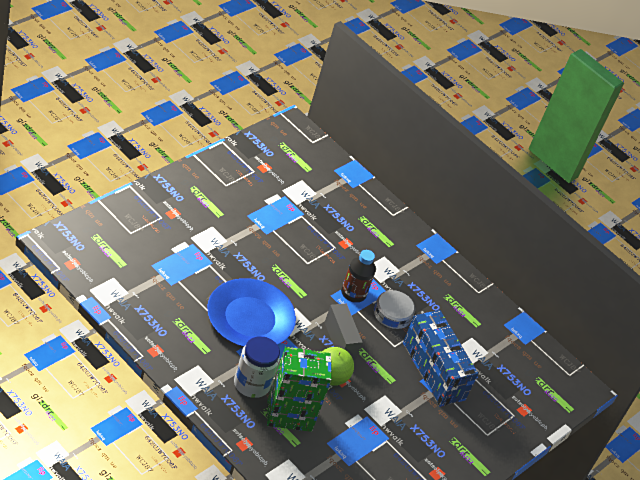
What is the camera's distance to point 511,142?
5035 millimetres

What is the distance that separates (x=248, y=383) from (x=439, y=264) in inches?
24.28

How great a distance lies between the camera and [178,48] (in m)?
4.98

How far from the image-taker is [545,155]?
4.98m

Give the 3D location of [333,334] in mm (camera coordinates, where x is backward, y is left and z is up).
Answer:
(-3152, -28, -196)

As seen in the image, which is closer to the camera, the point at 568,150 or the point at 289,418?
the point at 289,418

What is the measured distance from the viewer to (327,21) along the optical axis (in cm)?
525.4

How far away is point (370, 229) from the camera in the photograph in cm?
341.3

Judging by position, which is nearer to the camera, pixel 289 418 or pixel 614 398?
pixel 289 418

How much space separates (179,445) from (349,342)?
0.98m

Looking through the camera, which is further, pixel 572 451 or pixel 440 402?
pixel 572 451

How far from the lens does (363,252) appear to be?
3.19 meters

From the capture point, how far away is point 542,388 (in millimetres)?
3206

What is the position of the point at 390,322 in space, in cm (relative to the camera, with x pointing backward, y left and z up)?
(-320.8, -14.9, -17.4)

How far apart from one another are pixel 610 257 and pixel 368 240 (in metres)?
0.54

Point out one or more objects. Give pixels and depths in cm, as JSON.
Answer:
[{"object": "box", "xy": [299, 389], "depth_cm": 289.4}, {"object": "plate", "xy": [251, 311], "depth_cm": 316.5}]

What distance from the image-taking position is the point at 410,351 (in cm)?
317.9

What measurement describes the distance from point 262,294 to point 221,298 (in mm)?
92
